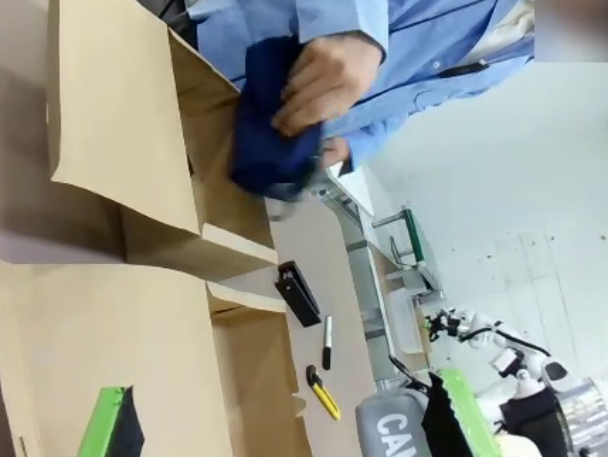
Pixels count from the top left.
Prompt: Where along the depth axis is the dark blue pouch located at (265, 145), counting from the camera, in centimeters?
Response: Approximately 59.8 cm.

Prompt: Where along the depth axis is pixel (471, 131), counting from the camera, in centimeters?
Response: Approximately 346.5 cm.

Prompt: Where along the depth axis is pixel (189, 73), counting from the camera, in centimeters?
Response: Approximately 59.0 cm.

